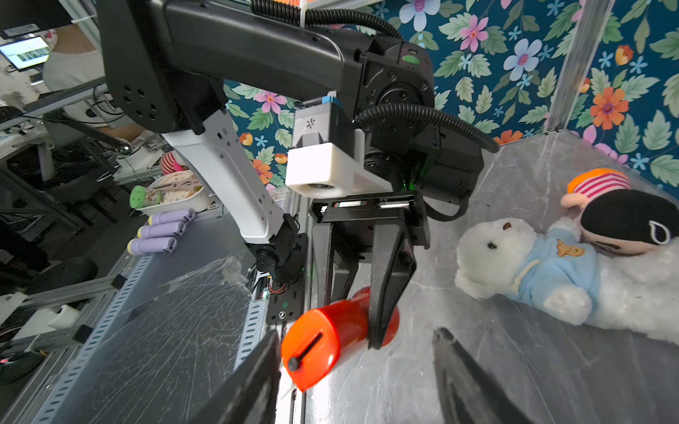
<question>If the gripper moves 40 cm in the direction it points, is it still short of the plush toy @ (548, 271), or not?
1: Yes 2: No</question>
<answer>2</answer>
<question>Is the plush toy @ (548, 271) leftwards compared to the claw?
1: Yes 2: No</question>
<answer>2</answer>
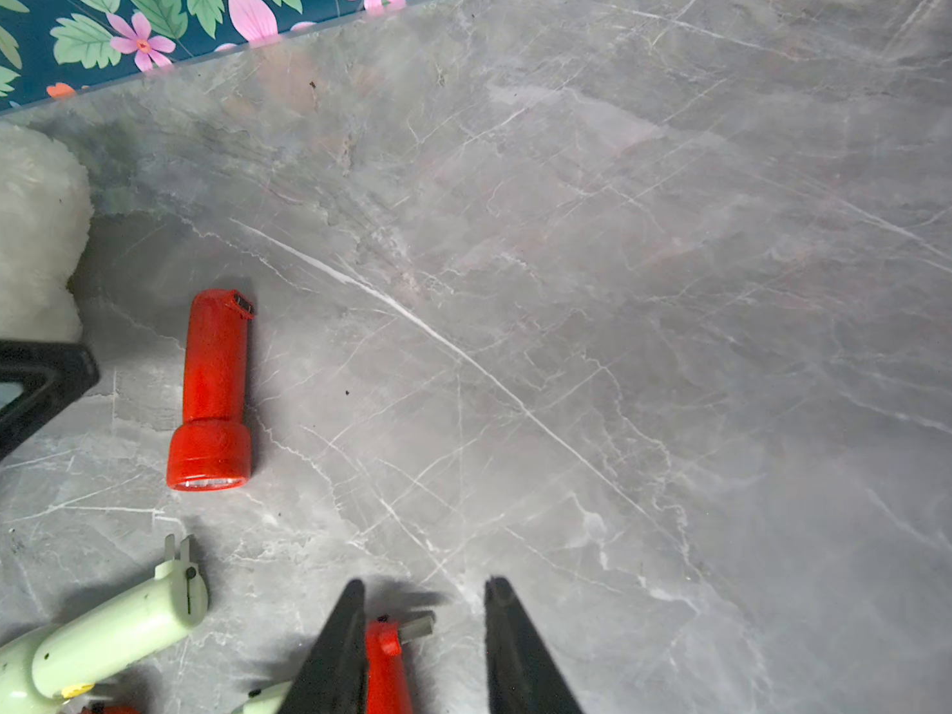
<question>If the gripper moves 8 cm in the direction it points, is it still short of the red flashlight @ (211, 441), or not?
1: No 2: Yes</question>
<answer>2</answer>
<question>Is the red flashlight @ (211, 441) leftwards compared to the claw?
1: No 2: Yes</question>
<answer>2</answer>
